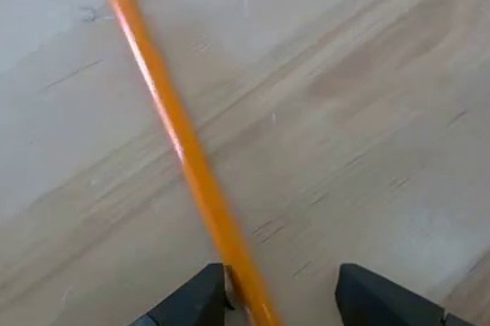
### Estimate the sideways and vertical offset of the orange pencil from the gripper's line of sight.
23 mm to the left, 19 mm up

### How far in front of the tool tip does the orange pencil sit along the gripper's axis, ignoring sideways offset?
18 mm

